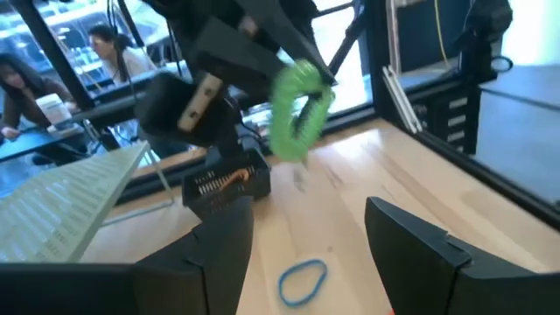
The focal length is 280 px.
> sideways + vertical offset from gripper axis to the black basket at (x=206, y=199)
The alignment correction needed for the black basket at (x=206, y=199) in the end effector's frame is 5.3 inches to the left and 6.4 inches down.
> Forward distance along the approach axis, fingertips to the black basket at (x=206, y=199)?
The black basket at (x=206, y=199) lies ahead of the gripper tips, along the gripper axis, by 12.4 inches.
